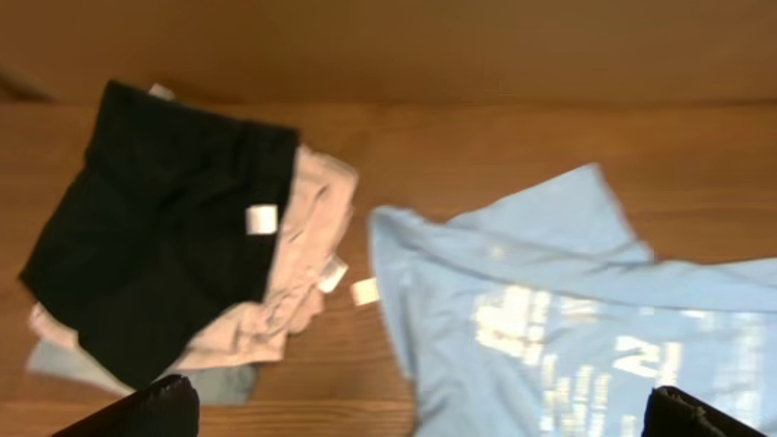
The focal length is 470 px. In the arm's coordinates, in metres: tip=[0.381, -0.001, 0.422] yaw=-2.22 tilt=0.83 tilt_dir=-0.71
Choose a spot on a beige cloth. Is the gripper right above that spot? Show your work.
Beige cloth: at (243, 337)
Spot straight below the gripper: (397, 413)
Gap right in the picture ~ -0.152 m
Gap up in the picture ~ 0.068 m
Picture right, in the arm's axes = (cos(yaw), sin(yaw)) = (cos(-2.22), sin(-2.22)) = (-0.605, -0.797)
Picture up, in the arm's axes = (-sin(yaw), cos(yaw)) = (0.797, -0.605)
Move = gap right * picture right + gap up * picture up = -0.152 * (-0.605, -0.797) + 0.068 * (0.797, -0.605) = (0.146, 0.080) m
Target = tip + move = (0.381, -0.001) + (0.146, 0.080) = (0.527, 0.079) m
Distance to move = sqrt(0.146**2 + 0.080**2) = 0.166 m
Lined up (within 0.02 m)? 0.166 >= 0.02, so no
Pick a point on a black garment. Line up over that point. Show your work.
Black garment: at (148, 258)
Spot straight below the gripper: (397, 413)
Gap right in the picture ~ -0.235 m
Gap up in the picture ~ 0.133 m
Picture right, in the arm's axes = (cos(yaw), sin(yaw)) = (cos(-2.22), sin(-2.22)) = (-0.605, -0.797)
Picture up, in the arm's axes = (-sin(yaw), cos(yaw)) = (0.797, -0.605)
Move = gap right * picture right + gap up * picture up = -0.235 * (-0.605, -0.797) + 0.133 * (0.797, -0.605) = (0.248, 0.107) m
Target = tip + move = (0.381, -0.001) + (0.248, 0.107) = (0.629, 0.106) m
Distance to move = sqrt(0.248**2 + 0.107**2) = 0.270 m
Lined up to begin with (within 0.02 m)? 0.270 >= 0.02, so no
